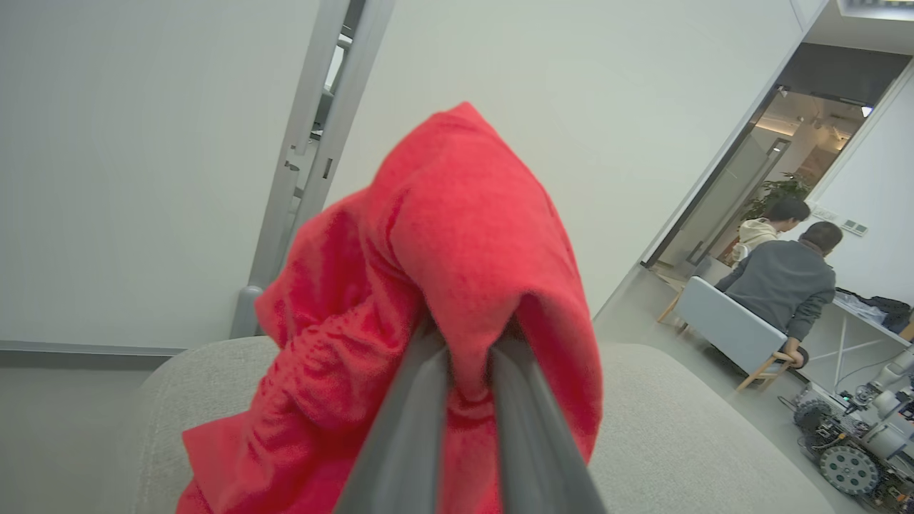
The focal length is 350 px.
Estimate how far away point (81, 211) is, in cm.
46.4
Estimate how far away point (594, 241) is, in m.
0.99
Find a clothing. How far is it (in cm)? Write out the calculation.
Location: (779, 283)
Edges: (758, 315), (806, 246)
Size in the image = √((806 - 758)² + (315 - 246)²) = 84 px
True size ≈ 50.4 cm
Depth = focal length × true size / size in the image = 350 × 50.4 / 84 = 210.0 cm
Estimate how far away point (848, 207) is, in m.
2.81
